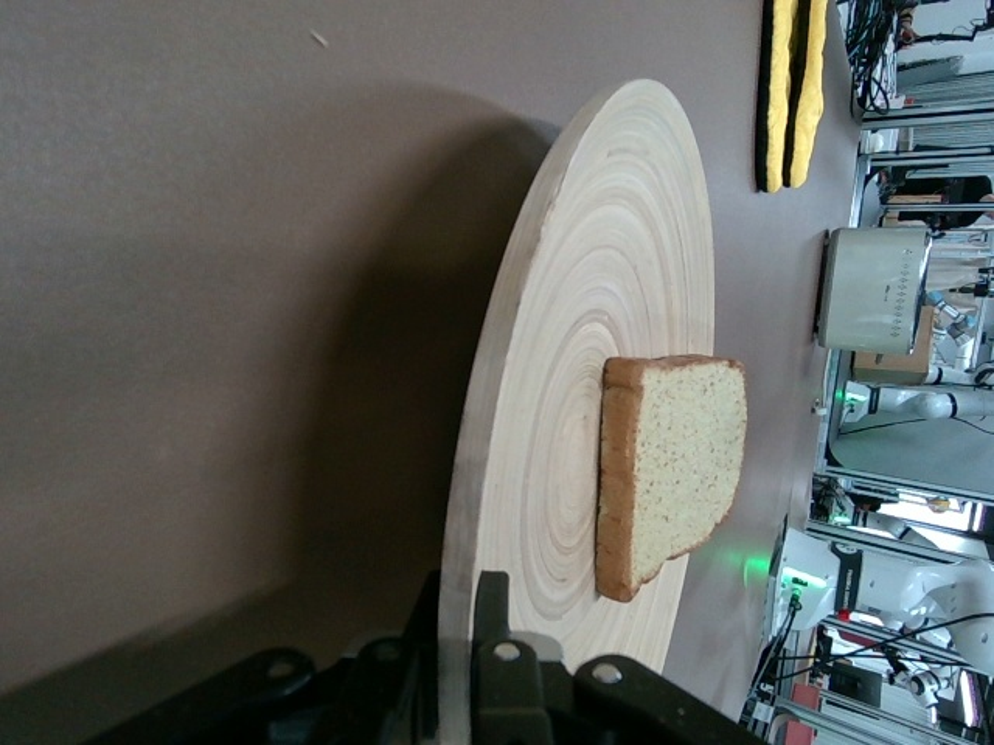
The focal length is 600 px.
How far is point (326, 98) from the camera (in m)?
0.144
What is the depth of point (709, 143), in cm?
43.0
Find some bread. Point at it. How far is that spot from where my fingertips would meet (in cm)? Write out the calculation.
Where the fingertips would meet: pixel (464, 606), depth ≈ 16.4 cm
Bread: pixel (685, 464), depth ≈ 30.9 cm
Ahead = object depth − fingertip depth = 30.9 − 16.4 = 14.5 cm
Right of the fingertips ≈ 10.5 cm
Down from the fingertips ≈ -1.8 cm
Distance = √(ahead² + right² + down²) = √(14.5² + 10.5² + (-1.8)²) = 18.0 cm
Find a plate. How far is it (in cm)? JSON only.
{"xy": [622, 235], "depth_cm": 24.4}
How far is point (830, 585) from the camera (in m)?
1.127
